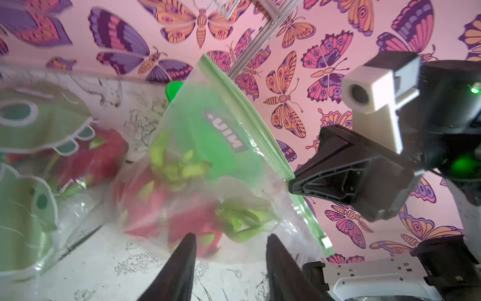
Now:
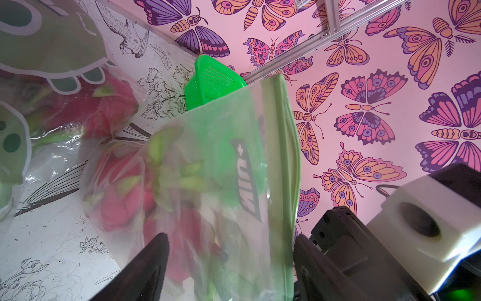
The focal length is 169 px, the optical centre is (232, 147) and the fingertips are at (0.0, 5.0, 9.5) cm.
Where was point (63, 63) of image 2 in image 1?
[60, 132]
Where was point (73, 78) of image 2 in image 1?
[71, 141]
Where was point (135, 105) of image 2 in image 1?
[126, 144]
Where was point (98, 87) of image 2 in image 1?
[92, 140]
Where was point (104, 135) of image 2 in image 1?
[108, 176]
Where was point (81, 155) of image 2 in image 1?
[94, 197]
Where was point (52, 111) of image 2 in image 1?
[63, 171]
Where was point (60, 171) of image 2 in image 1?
[82, 214]
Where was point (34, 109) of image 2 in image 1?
[50, 174]
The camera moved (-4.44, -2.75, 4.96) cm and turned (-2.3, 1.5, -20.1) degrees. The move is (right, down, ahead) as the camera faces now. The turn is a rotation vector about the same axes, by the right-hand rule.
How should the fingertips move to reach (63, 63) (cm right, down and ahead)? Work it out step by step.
Same point in image 1: (60, 132)
Lens distortion: small
Corrected for the turn = (60, 132) rotated by (2.3, -1.5, 20.1) degrees = (66, 63)
Parallax in x = 66 - 63 = 3 px, too small to triangulate
Estimated depth ≈ 18.7 cm
Right of the camera ≈ -18.9 cm
Down from the camera ≈ -8.8 cm
Offset = (right, down, depth) - fingertips = (-18.9, -8.8, 18.7) - (0.0, 5.0, 9.5) = (-18.9, -13.8, 9.2) cm
Between the fingers? no
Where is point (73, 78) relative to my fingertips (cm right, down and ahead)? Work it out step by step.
Same point in image 1: (71, 141)
Lens distortion: small
Corrected for the turn = (71, 141) rotated by (2.3, -1.5, 20.1) degrees = (75, 76)
Parallax in x = 75 - 73 = 2 px, too small to triangulate
Estimated depth ≈ 19.5 cm
Right of the camera ≈ -18.4 cm
Down from the camera ≈ -7.4 cm
Offset = (right, down, depth) - fingertips = (-18.4, -7.4, 19.5) - (0.0, 5.0, 9.5) = (-18.4, -12.4, 10.0) cm
Between the fingers? no
